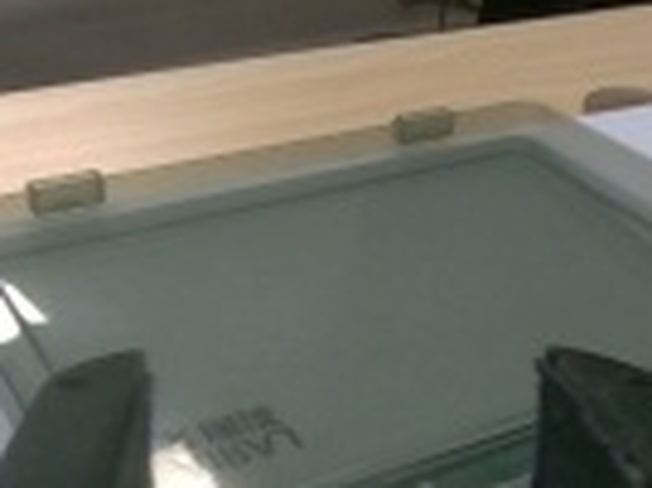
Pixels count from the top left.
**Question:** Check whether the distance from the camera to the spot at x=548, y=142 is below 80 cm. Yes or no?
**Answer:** yes

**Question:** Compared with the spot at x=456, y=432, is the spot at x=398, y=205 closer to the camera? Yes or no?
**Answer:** no

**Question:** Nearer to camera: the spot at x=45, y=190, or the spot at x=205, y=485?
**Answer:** the spot at x=205, y=485

